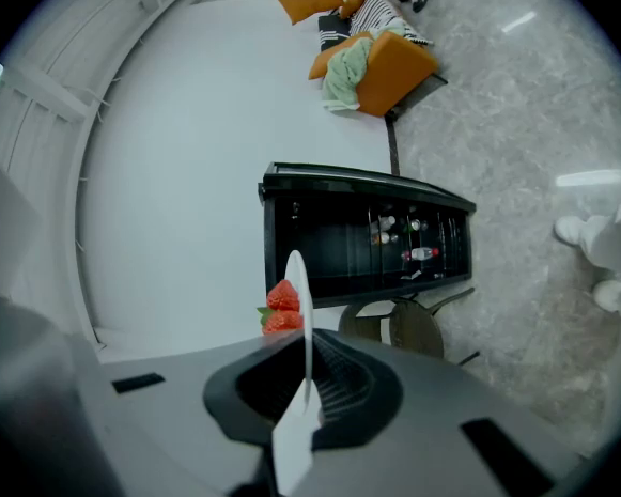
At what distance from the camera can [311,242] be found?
78.7 centimetres

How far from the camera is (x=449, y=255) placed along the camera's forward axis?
30.05 inches

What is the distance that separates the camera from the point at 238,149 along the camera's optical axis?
89.8 cm

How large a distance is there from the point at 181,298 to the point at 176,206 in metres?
0.602

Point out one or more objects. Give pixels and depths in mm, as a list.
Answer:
- strawberries [283, 306]: 129 mm

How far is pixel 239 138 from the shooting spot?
892 mm

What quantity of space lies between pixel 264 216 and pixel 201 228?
68.1 centimetres

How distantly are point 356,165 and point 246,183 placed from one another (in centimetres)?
78.4

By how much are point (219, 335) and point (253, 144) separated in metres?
1.306

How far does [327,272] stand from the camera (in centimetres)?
81.0

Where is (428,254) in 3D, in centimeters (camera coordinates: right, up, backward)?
(59.4, -3.4, -71.4)

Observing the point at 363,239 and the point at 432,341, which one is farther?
the point at 363,239

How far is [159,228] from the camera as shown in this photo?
81.9 centimetres

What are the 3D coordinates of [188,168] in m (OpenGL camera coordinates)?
(-0.786, 0.515, -0.832)

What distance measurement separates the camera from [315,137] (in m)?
1.005

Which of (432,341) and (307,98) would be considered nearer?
(432,341)

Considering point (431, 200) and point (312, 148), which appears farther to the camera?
point (312, 148)

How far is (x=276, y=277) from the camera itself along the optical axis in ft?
1.555
